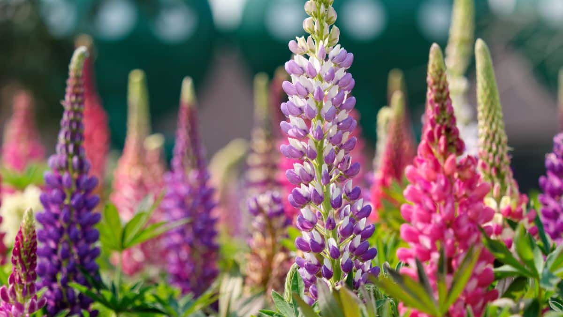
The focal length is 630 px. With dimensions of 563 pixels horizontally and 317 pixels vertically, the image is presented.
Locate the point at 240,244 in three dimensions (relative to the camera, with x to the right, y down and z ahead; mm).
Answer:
(-286, 599, 4383)

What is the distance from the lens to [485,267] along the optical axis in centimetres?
135

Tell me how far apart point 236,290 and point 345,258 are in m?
0.92

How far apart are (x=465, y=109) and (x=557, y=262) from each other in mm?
1928

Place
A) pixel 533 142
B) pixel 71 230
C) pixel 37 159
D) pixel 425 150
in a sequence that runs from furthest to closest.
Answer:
pixel 533 142
pixel 37 159
pixel 71 230
pixel 425 150

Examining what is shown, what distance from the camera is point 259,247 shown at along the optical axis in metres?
2.70

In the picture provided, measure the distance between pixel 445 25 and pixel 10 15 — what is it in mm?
8449

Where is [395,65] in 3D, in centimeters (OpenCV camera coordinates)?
(188, -153, 1040)

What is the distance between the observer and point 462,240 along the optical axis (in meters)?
1.35

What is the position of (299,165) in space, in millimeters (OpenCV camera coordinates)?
(43, 16, 1542)

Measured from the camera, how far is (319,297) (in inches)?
53.1

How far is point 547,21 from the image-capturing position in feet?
29.2

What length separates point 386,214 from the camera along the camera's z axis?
2.75 metres

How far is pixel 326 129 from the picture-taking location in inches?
61.8

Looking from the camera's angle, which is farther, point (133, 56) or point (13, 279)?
point (133, 56)

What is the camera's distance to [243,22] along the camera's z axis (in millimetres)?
10461

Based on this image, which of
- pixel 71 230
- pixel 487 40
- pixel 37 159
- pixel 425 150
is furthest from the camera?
pixel 487 40

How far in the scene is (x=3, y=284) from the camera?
1937 millimetres

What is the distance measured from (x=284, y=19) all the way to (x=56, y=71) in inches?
227

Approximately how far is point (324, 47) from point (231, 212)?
172 inches

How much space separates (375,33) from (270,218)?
7.82 meters

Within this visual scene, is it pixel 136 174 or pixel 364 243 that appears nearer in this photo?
pixel 364 243

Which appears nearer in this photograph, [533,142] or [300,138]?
[300,138]
